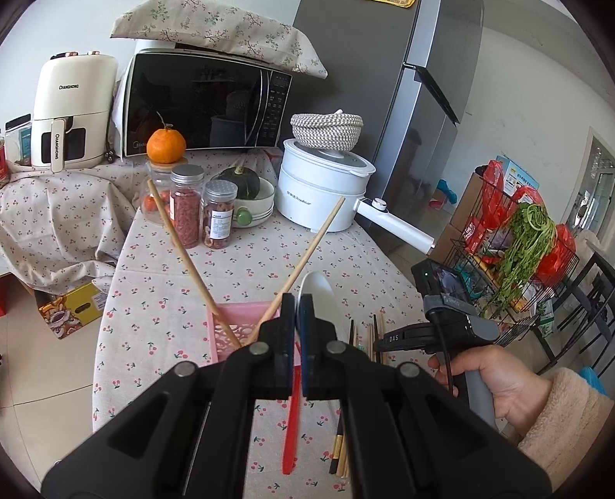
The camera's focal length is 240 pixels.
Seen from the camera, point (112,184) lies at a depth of 0.40 m.
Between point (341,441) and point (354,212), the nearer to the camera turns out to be point (341,441).
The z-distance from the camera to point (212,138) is 0.53 m.
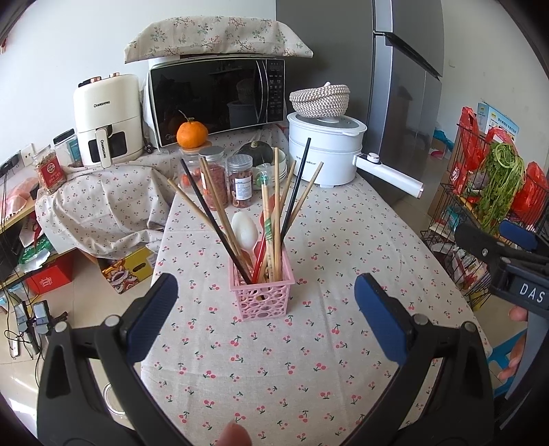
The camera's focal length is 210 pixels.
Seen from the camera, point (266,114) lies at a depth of 0.68 m.
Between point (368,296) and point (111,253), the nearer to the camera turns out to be point (368,296).
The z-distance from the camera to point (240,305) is 0.26 m.
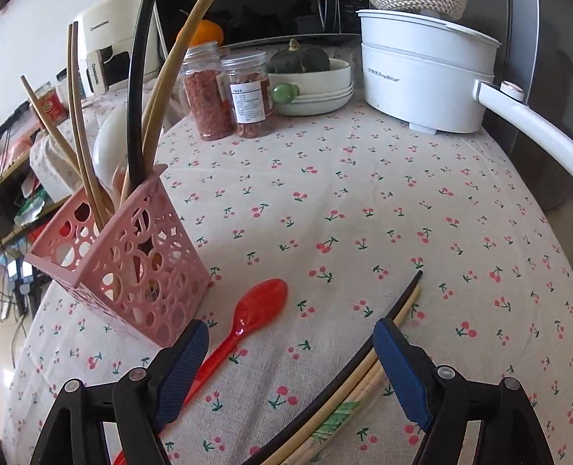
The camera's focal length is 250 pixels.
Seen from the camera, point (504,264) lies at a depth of 0.16 m.
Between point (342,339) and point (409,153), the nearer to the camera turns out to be point (342,339).
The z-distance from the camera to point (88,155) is 0.12 m.
